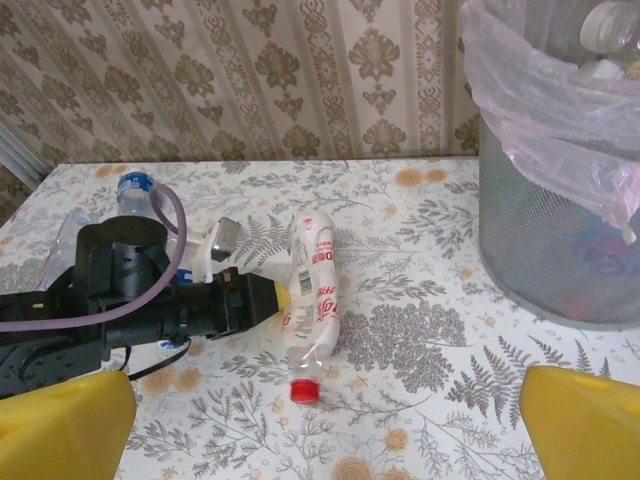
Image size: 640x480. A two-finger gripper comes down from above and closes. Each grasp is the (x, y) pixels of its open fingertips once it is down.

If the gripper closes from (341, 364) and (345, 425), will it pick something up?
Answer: No

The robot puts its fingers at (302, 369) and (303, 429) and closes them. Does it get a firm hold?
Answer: Yes

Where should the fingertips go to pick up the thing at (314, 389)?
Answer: [[309, 418], [310, 377]]

